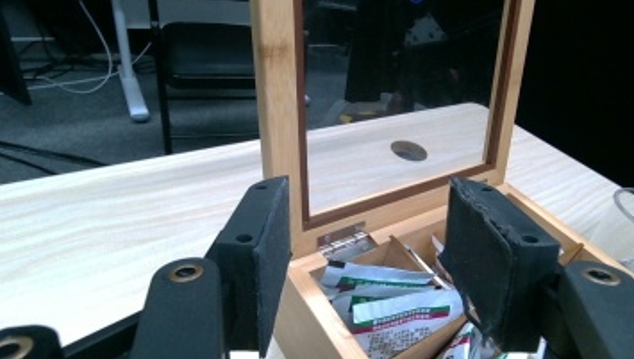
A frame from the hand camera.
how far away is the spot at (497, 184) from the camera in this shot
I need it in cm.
Roughly 33.4cm from the viewpoint.

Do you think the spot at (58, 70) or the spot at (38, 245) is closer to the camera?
The spot at (38, 245).

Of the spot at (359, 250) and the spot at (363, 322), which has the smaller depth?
Pretty sure it's the spot at (363, 322).

